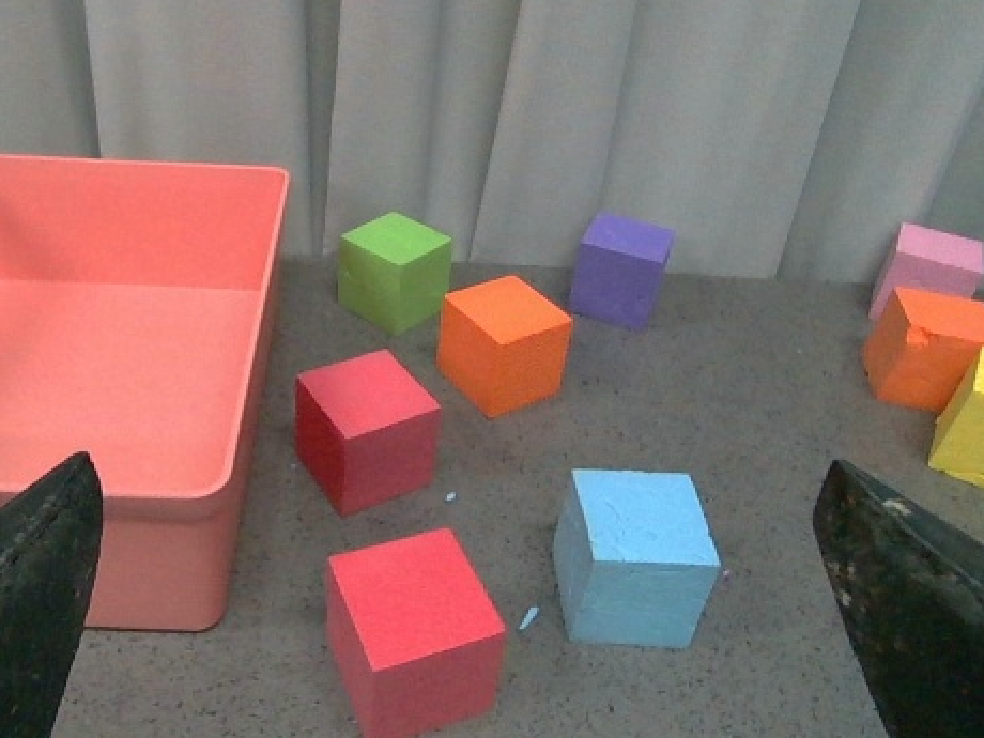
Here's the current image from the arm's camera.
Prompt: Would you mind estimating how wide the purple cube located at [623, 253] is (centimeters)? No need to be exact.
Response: Roughly 6 centimeters

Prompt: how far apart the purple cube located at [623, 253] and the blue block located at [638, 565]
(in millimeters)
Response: Roughly 306 millimeters

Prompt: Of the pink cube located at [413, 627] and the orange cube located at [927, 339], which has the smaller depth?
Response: The pink cube

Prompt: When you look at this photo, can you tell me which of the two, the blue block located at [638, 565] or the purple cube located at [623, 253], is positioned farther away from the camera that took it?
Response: The purple cube

